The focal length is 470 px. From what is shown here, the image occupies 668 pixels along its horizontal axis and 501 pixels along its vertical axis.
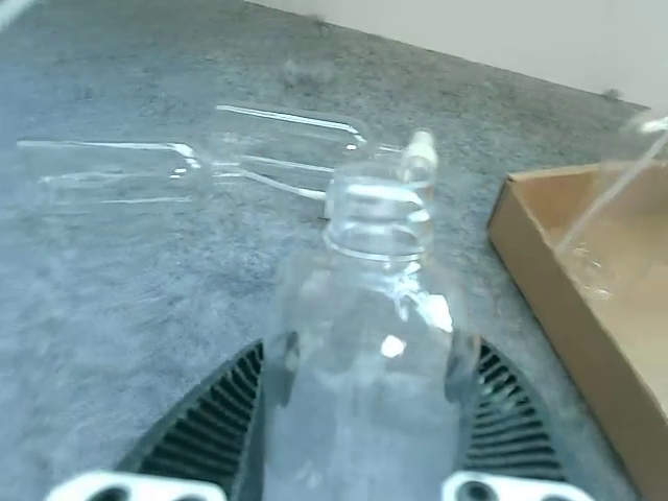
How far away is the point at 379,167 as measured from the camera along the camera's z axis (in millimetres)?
310

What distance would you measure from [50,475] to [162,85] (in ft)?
0.934

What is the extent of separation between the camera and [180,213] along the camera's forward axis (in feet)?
0.884

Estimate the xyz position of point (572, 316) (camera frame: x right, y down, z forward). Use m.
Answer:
(0.098, 0.029, 0.205)

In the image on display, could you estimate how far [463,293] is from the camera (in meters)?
0.244

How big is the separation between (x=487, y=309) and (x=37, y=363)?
208 mm

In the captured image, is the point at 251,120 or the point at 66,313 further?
the point at 251,120

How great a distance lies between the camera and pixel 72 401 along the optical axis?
0.192 meters

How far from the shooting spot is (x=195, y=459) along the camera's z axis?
3.37 inches

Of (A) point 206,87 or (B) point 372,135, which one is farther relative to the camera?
(A) point 206,87

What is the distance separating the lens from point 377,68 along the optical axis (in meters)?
0.403

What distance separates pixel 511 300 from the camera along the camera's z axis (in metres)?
0.243

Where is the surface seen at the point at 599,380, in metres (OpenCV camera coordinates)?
(0.104, 0.053, 0.194)

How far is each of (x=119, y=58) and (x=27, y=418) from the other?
30.4cm

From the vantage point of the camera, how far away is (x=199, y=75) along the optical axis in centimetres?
37.5

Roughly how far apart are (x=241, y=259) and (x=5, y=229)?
0.128m

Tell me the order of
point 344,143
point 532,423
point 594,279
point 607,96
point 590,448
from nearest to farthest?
point 532,423 < point 590,448 < point 594,279 < point 344,143 < point 607,96

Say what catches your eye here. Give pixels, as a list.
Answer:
- upright clear bottle (365, 303)
